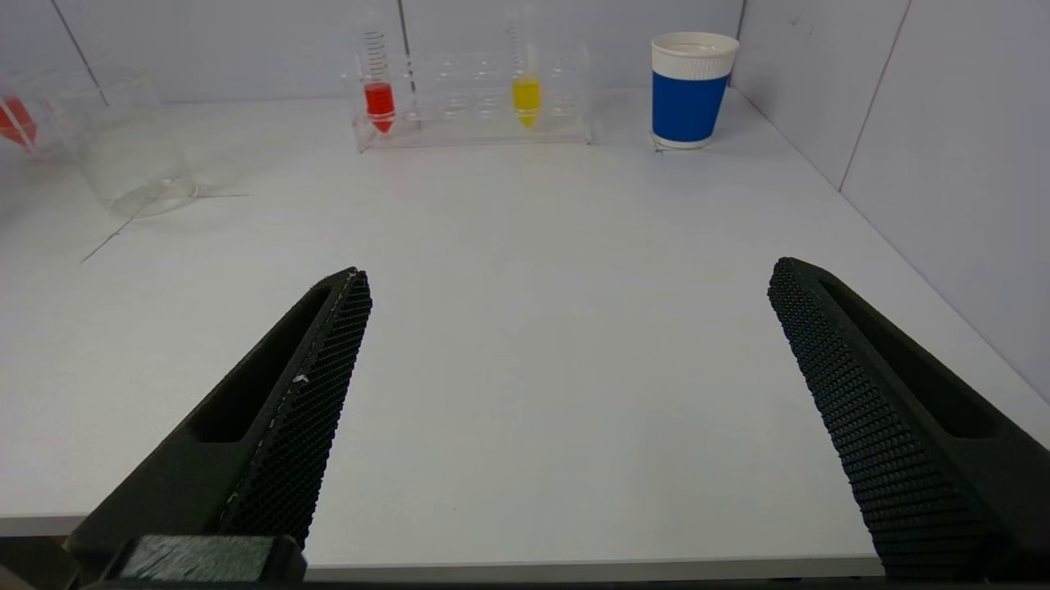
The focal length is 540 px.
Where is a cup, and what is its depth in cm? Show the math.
Location: (694, 56)
Edge pixels: (653, 90), (723, 90)
Size in the image = 723 − 653 = 70 px
Actual size ≈ 6.2 cm
Distance = focal length × actual size ÷ size in the image = 540 × 6.2 ÷ 70 = 47.8 cm
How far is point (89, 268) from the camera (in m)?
0.386
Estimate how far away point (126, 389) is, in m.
0.292
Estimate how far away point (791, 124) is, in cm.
52.0
